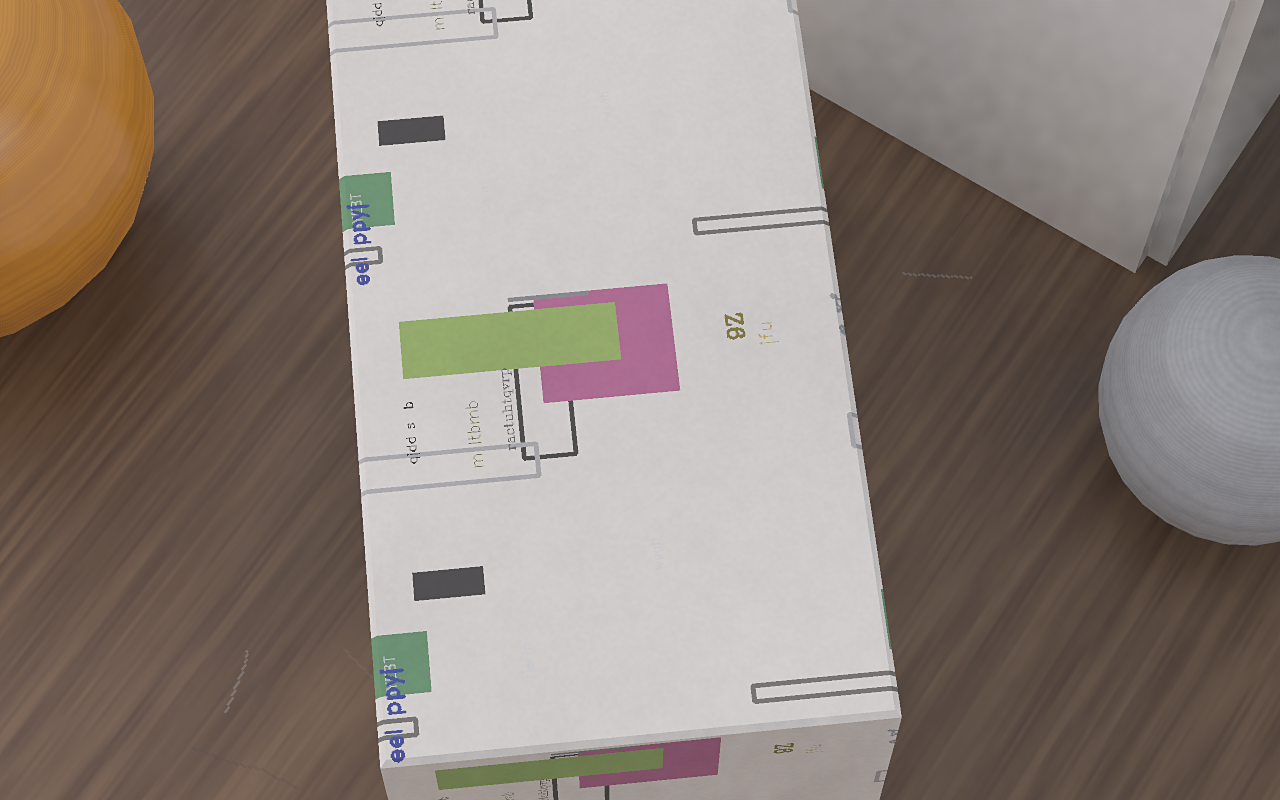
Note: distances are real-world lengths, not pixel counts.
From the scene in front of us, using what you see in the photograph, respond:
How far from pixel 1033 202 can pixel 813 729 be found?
0.435 feet

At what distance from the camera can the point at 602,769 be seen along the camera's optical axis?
37.1cm

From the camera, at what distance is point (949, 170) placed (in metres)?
0.475

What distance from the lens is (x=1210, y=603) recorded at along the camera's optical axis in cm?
44.5

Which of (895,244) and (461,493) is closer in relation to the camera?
(461,493)

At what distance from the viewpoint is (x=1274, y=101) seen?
0.480 metres

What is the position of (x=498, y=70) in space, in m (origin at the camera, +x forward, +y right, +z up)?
(0.401, -0.019, 0.045)

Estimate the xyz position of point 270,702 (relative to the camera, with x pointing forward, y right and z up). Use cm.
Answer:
(43.7, -5.5, -4.5)

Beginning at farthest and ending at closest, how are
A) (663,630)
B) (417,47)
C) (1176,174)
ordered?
(1176,174), (417,47), (663,630)

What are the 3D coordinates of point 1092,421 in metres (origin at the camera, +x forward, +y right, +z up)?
(0.457, 0.070, -0.003)

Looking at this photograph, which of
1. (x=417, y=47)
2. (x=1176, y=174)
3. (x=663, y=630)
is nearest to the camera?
(x=663, y=630)

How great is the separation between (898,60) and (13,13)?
0.135 metres

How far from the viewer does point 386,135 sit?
0.397 m

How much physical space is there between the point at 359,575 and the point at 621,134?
0.089 metres

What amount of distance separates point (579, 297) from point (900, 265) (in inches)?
3.75

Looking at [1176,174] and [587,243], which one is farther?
[1176,174]

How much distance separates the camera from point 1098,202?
45.6 centimetres

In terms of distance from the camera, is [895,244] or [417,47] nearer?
[417,47]

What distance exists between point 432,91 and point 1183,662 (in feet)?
0.467

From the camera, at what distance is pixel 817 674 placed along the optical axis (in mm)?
365

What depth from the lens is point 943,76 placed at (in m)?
0.453

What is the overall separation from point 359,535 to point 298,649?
2.0cm

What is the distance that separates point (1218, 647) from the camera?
44.2 centimetres
